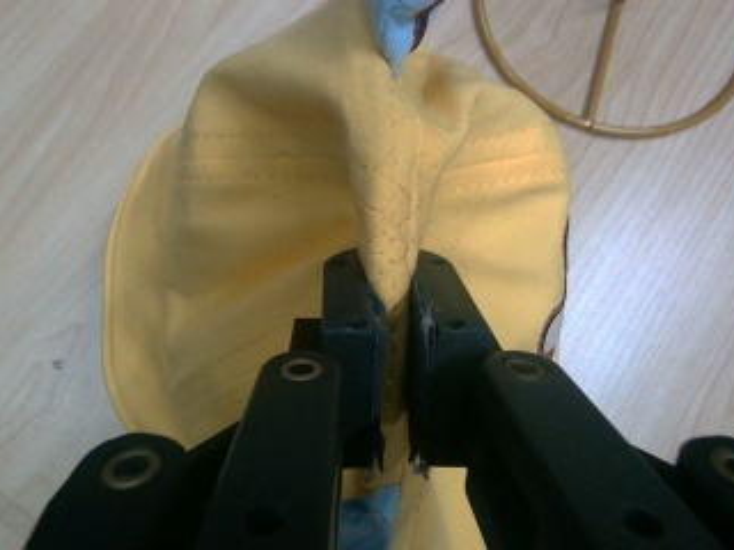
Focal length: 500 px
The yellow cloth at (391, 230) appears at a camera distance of 4 in.
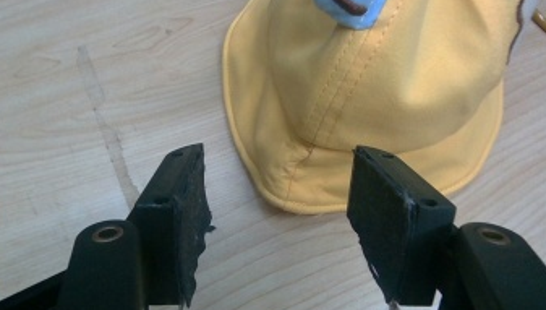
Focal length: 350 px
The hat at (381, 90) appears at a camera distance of 6 in.
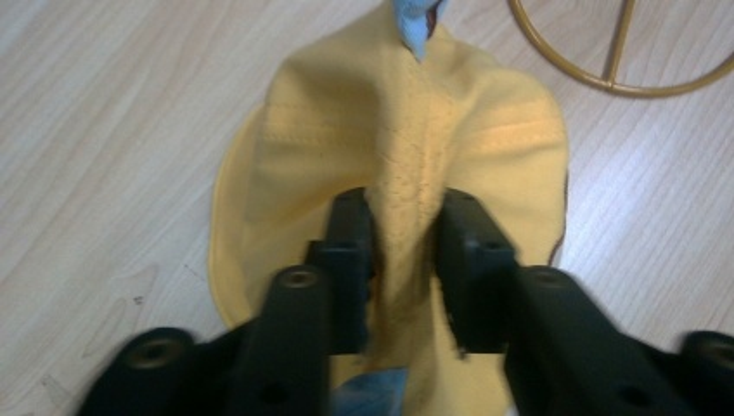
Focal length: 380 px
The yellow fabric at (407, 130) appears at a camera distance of 4 in.
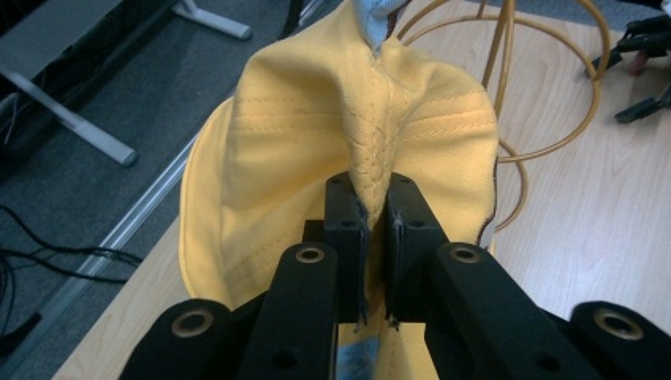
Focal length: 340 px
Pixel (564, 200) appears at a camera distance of 16 in.
